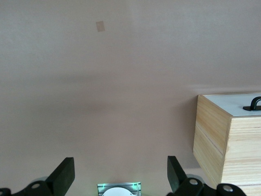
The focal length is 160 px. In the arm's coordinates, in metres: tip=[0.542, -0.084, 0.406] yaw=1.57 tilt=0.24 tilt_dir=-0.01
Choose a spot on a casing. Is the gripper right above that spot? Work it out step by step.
Casing: pixel (222, 139)
Spot straight below the gripper: (128, 78)
Gap right in the picture ≈ 0.251 m
Gap up in the picture ≈ -0.128 m
Picture right, in the arm's axes = (cos(yaw), sin(yaw)) = (cos(1.57), sin(1.57)) = (0.001, 1.000)
Picture up, in the arm's axes = (-sin(yaw), cos(yaw)) = (-1.000, 0.001)
Move = gap right × picture right + gap up × picture up = 0.251 × (0.001, 1.000) + (-0.128) × (-1.000, 0.001) = (0.128, 0.251) m
New position = tip + move = (0.542, -0.084) + (0.128, 0.251) = (0.670, 0.167) m
Length of the move = √(0.128² + 0.251²) = 0.282 m
Lined up (within 0.02 m)? 0.282 ≥ 0.02, so no
